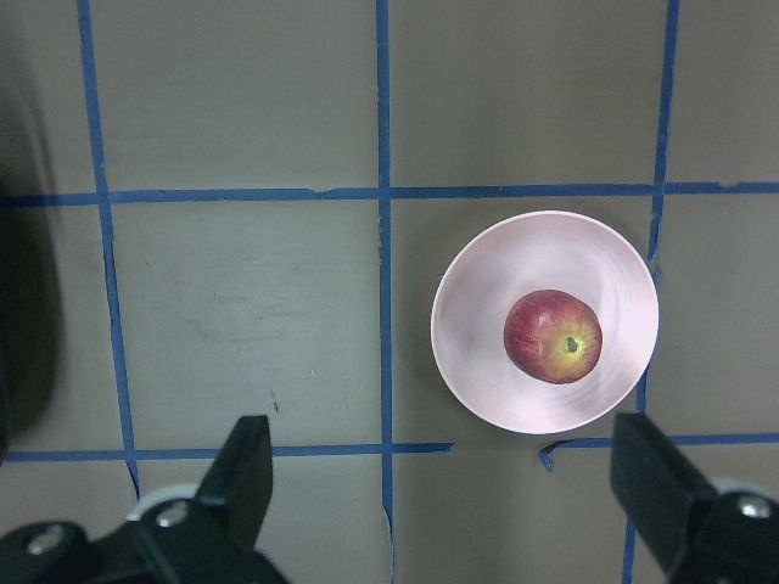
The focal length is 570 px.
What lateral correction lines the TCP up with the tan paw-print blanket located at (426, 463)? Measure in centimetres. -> Tan paw-print blanket not visible
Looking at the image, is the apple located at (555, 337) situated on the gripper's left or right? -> Right
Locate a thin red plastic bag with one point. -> Not in frame
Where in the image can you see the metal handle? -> Can't see any metal handle
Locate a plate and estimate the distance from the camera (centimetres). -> (474, 353), 50.8 centimeters
